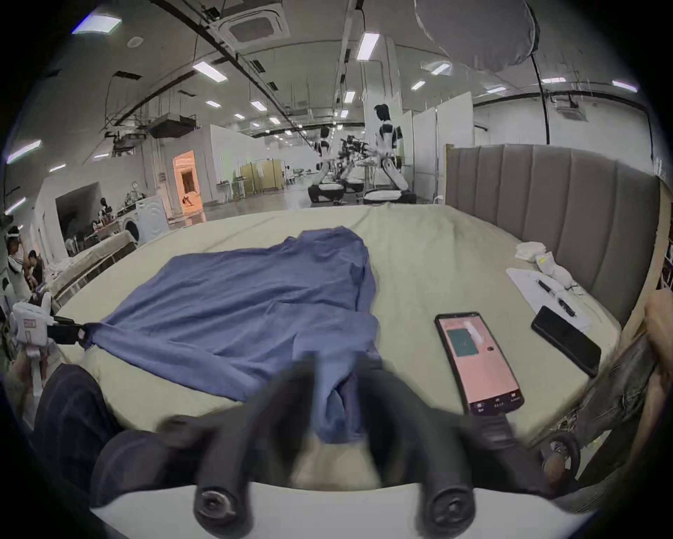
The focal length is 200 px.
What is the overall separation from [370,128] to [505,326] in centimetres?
617.5

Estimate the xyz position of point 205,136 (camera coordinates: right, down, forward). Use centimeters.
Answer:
(-453.9, -461.7, 488.9)

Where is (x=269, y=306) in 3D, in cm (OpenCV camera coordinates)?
(-10.9, 6.0, 30.7)

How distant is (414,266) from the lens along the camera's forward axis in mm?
411

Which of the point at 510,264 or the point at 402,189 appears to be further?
the point at 402,189

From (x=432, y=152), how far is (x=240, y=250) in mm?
3552

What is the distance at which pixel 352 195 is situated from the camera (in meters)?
4.226

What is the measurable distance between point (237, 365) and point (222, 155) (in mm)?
8030

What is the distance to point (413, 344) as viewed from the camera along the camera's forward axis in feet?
0.774

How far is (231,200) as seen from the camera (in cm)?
641.4

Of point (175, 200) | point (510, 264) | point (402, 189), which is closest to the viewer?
point (510, 264)

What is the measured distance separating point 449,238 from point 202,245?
2.922ft

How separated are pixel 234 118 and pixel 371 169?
22.024ft

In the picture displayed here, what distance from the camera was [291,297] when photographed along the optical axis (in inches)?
12.53

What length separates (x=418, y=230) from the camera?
629 mm

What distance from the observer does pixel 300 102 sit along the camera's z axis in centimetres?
618.1

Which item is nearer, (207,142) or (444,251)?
(444,251)

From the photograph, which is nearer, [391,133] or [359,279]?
[359,279]

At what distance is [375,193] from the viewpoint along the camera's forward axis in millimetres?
2428

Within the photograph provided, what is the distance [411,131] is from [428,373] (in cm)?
455.6

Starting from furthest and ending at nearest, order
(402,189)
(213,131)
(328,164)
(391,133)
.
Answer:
(213,131) → (328,164) → (402,189) → (391,133)

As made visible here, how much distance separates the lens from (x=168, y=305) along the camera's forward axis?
1.074 feet

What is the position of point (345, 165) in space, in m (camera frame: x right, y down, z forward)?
(0.219, -2.654, 4.618)
